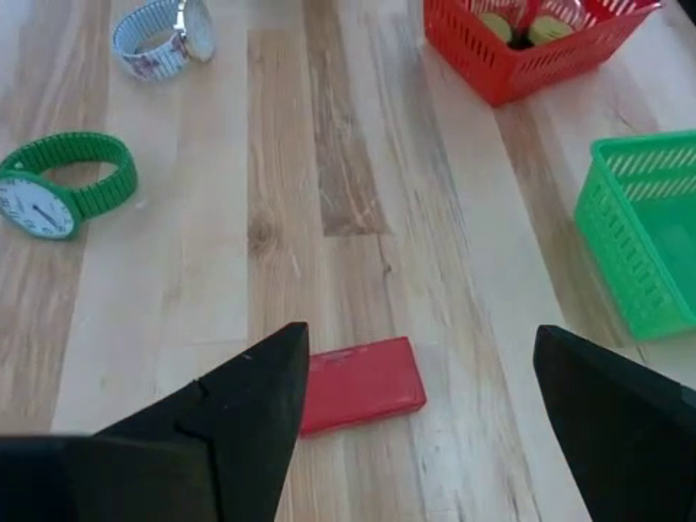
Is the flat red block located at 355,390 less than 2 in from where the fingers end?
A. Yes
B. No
B
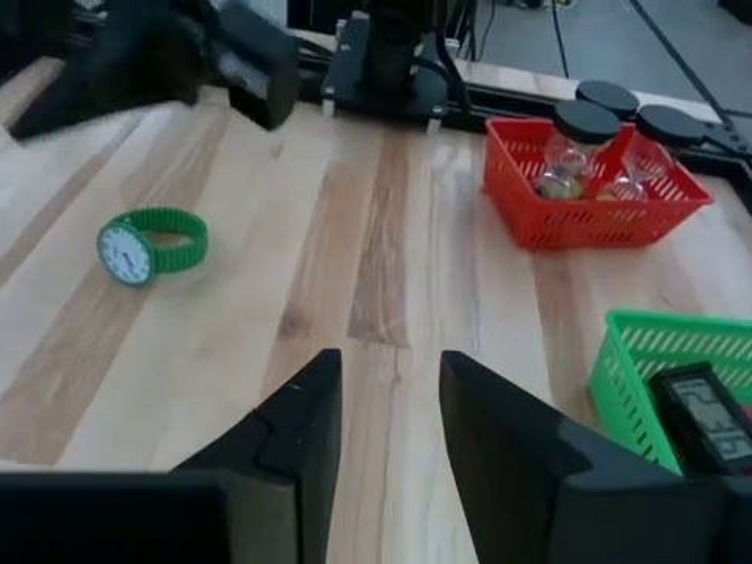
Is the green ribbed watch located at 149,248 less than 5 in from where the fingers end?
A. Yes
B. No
B
